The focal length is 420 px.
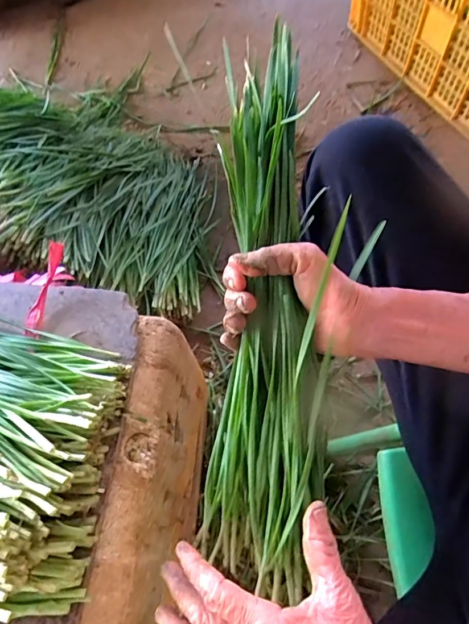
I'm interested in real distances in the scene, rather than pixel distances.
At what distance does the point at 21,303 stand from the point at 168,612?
13.54 inches

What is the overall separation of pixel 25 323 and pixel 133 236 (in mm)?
354

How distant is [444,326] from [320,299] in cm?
9.9

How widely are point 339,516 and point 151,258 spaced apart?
52.8 centimetres

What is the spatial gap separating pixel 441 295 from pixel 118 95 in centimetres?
96.1

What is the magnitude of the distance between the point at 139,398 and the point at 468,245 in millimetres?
358

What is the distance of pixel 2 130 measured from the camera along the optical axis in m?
0.70

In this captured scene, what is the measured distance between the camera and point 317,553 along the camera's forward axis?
0.28m

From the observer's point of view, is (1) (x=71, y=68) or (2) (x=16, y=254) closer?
(2) (x=16, y=254)

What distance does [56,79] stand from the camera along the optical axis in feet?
3.48

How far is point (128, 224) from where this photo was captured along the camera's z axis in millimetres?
778

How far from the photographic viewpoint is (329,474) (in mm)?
649

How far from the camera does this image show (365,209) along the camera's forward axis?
0.39 m

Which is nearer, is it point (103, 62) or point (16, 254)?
point (16, 254)

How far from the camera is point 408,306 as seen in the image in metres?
0.32

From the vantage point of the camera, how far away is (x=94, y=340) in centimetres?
44.9

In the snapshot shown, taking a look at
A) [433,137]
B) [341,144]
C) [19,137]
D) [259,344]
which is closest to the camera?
[259,344]

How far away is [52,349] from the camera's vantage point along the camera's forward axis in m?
0.43

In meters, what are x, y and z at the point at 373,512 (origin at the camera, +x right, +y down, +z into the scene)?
(0.208, 0.303, 0.628)

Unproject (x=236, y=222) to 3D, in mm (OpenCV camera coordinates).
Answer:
(2, -72, 336)

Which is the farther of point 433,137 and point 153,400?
point 433,137

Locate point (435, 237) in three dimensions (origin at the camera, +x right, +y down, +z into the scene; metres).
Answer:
(0.191, -0.071, 0.397)

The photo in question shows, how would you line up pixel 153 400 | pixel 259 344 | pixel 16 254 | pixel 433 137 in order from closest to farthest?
pixel 259 344
pixel 153 400
pixel 16 254
pixel 433 137
